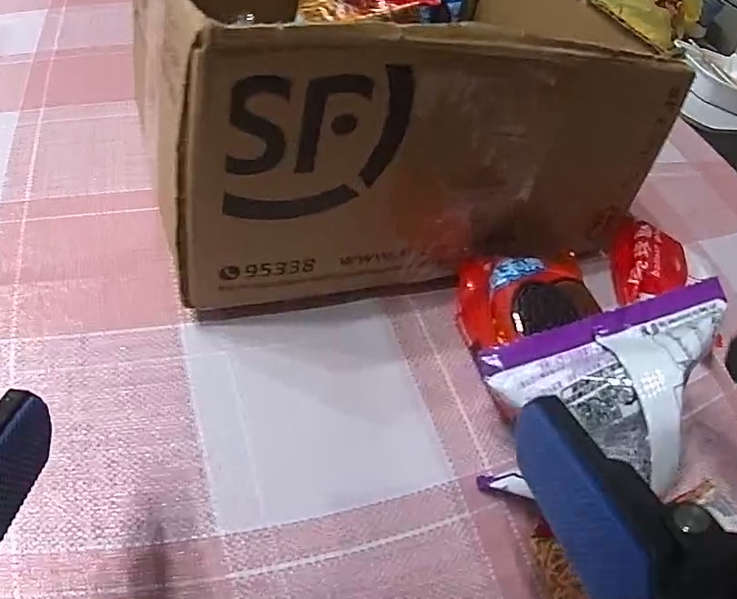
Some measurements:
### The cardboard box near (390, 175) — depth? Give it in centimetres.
Maybe 22.0 cm.

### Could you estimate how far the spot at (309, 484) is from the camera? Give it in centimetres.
About 21.3 cm from the camera.

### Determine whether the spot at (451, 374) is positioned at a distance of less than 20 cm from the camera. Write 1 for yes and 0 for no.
0

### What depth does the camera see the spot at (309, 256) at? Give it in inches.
Around 9.4 in.

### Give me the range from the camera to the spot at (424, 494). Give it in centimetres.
It's 22.0 cm away.

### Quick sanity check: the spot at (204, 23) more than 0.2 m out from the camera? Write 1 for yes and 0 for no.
0

